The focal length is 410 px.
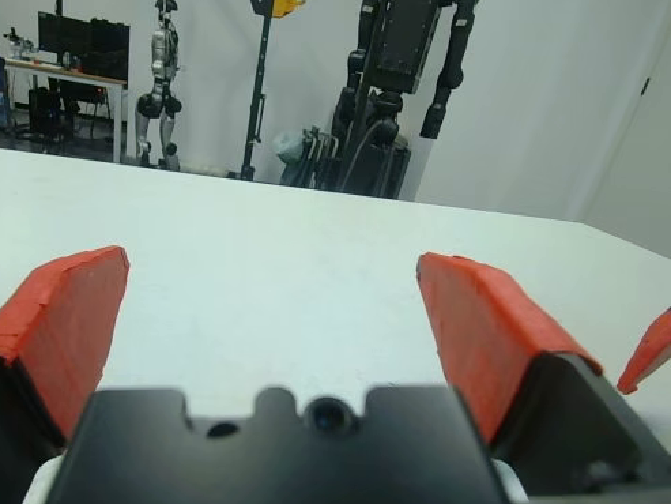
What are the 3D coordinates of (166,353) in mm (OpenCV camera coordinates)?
(-91, 55, 209)

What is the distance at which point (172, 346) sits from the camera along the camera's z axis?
0.215m

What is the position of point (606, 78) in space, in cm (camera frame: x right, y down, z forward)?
(123.3, -78.8, 215.5)

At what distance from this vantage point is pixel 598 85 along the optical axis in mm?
2160

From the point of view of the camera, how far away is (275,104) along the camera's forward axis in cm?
232.3

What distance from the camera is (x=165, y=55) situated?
5.051 ft

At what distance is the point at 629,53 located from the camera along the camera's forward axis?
6.989ft

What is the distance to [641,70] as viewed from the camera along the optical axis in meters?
2.162

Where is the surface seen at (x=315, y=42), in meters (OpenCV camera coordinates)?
(-0.115, -1.071, 2.255)

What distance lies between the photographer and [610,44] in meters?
2.109

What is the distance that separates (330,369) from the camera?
0.235 metres

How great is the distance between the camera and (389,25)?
121.4 cm
